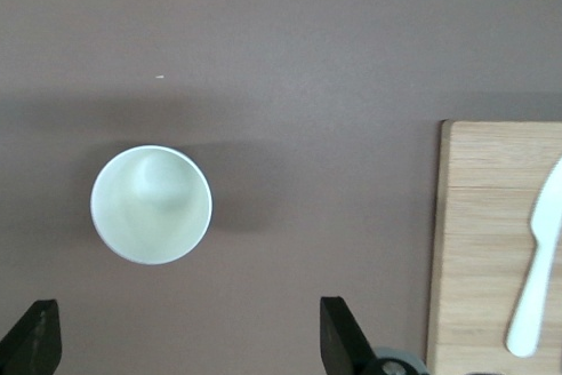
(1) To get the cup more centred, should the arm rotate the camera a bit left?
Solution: Yes.
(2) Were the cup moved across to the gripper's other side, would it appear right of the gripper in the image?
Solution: Yes.
